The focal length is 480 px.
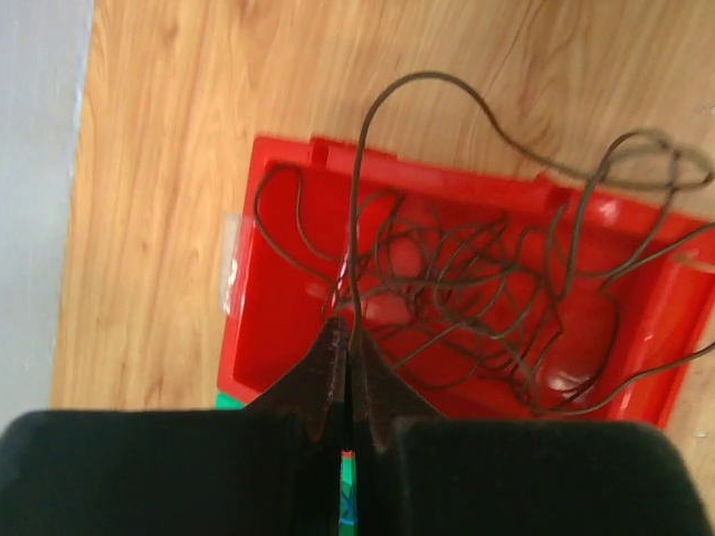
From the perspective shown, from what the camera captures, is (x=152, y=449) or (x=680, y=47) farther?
(x=680, y=47)

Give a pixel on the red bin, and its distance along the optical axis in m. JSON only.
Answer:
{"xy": [285, 168], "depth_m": 0.204}

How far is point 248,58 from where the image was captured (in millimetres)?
294

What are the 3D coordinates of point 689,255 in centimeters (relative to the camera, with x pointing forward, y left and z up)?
(16.0, -11.1, 0.4)

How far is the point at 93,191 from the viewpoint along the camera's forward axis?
38.0 cm

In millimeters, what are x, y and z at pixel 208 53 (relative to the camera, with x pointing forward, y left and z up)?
(308, 96, 138)

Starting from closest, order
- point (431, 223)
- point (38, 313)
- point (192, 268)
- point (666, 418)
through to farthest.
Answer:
point (666, 418), point (431, 223), point (192, 268), point (38, 313)

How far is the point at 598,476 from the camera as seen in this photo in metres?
0.032

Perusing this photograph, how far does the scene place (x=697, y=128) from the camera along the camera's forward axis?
193mm

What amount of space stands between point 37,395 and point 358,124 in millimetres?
396

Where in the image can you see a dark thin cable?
(495, 279)

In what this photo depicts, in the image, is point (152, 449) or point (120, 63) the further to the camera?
point (120, 63)

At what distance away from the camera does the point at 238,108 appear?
0.302 metres

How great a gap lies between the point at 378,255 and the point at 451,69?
99mm

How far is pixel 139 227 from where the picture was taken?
35.9 centimetres

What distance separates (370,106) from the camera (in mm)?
259

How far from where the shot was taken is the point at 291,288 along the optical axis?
0.235 m

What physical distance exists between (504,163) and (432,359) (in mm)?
104

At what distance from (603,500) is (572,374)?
0.691 feet
